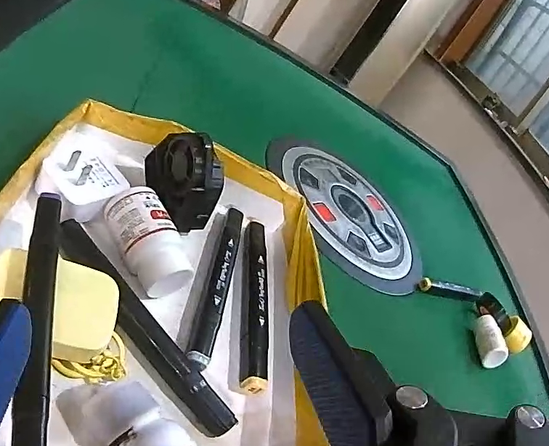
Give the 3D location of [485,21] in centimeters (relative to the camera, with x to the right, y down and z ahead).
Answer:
(115.1, -96.9, 195.2)

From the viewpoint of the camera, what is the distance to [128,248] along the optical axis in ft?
0.76

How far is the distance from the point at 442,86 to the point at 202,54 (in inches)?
71.45

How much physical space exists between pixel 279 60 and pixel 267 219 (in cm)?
48.2

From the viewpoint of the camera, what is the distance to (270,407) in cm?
24.6

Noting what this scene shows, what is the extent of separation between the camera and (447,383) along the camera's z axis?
387 millimetres

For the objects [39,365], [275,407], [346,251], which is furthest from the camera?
[346,251]

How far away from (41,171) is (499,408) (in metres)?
0.50

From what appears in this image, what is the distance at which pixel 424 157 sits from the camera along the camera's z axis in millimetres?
886

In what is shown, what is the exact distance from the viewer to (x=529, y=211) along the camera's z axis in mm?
1429

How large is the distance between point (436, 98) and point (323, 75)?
147.7 cm

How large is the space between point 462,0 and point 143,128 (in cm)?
226.7

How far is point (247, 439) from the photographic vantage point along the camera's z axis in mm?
221

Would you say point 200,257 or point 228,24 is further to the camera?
point 228,24

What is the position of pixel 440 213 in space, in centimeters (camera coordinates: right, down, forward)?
(27.5, -1.0, 69.9)

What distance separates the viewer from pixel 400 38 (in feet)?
6.47

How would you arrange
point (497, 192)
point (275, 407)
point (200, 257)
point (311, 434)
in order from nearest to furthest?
1. point (311, 434)
2. point (275, 407)
3. point (200, 257)
4. point (497, 192)

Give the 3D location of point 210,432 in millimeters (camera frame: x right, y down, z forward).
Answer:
(-27, 107, 208)

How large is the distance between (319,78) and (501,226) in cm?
108.9

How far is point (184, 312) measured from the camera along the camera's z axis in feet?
0.82

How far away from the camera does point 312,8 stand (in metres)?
2.24

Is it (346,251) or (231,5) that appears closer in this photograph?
(346,251)

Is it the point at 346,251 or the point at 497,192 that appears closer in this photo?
the point at 346,251
